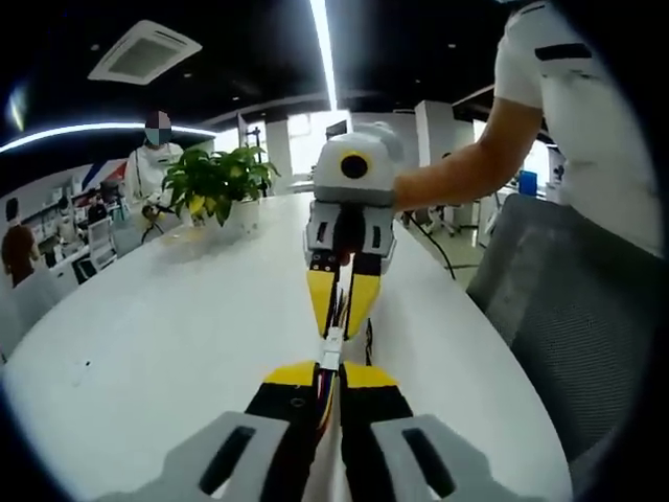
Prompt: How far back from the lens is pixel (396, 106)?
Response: 4.486 m

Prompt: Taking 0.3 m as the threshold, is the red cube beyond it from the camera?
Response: no red cube in view

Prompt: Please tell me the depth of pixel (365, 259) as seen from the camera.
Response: 0.173 m

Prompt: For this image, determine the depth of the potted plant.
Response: 0.543 m

